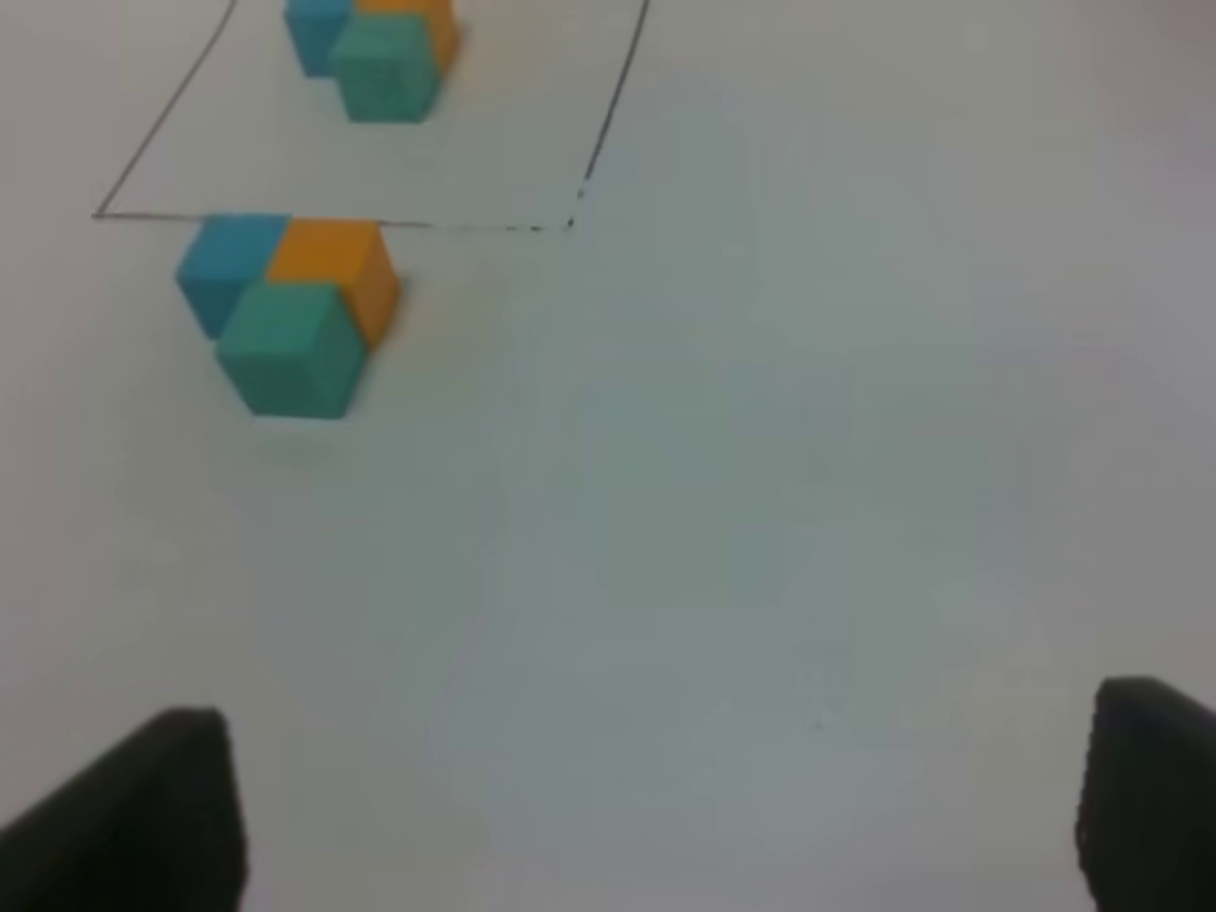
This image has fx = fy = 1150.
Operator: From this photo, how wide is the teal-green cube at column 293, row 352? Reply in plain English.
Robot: Best guess: 60 millimetres.
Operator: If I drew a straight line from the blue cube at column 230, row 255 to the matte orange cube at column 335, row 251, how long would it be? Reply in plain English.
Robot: roughly 45 millimetres
